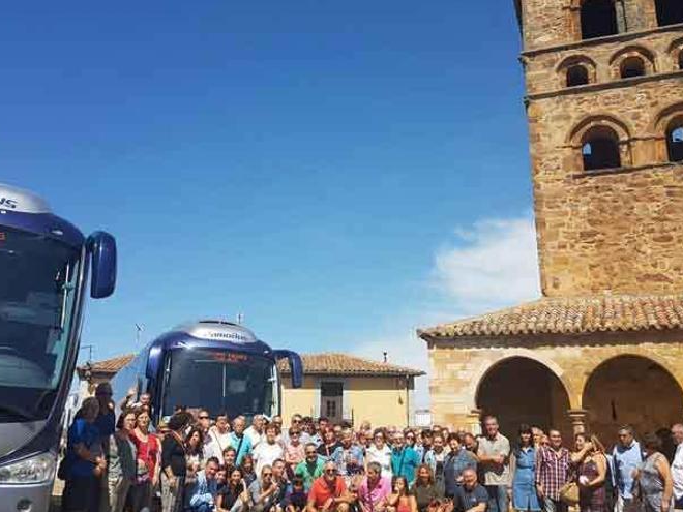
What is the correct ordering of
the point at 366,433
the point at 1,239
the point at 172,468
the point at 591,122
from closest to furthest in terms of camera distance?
1. the point at 1,239
2. the point at 172,468
3. the point at 366,433
4. the point at 591,122

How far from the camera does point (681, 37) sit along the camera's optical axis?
16.3m

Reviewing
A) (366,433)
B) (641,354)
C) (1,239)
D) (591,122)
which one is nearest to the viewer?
(1,239)

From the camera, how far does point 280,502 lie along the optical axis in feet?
26.6

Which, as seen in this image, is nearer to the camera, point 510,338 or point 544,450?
point 544,450

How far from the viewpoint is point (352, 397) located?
27217 millimetres

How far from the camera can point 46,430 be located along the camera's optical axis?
4.65m

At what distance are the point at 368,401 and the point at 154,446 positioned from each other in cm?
2135

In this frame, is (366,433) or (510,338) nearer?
(366,433)

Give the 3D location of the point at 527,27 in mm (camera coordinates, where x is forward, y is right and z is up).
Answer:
(18254, 5973, 7344)

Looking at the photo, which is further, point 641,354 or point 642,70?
point 642,70

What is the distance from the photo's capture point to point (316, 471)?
829 centimetres

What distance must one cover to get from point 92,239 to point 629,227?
1423 cm

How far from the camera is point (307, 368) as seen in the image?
2719cm

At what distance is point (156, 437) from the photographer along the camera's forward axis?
22.8 feet

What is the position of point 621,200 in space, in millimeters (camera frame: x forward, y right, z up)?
(15729, 7801, 1554)

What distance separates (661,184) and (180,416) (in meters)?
14.1

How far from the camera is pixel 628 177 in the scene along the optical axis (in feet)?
51.8

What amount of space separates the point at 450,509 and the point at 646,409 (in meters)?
8.39

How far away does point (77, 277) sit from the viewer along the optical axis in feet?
18.1

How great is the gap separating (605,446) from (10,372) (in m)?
13.2

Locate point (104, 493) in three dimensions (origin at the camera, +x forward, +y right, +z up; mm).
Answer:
(5575, -2261, -2271)

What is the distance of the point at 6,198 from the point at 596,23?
18976mm
